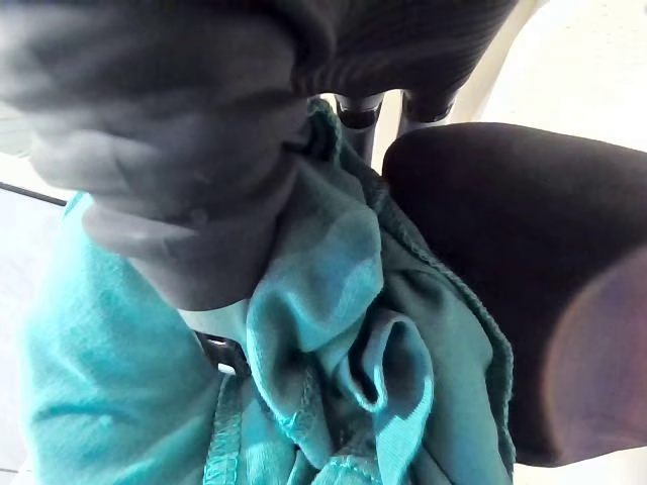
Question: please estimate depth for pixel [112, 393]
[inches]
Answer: About 3 inches.

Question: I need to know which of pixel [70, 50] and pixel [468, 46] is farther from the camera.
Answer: Pixel [468, 46].

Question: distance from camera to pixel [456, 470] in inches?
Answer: About 3 inches.

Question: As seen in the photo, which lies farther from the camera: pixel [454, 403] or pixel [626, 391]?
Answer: Pixel [626, 391].

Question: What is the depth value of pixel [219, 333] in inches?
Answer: About 3 inches.

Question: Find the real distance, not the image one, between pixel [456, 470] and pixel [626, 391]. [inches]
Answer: About 4 inches.

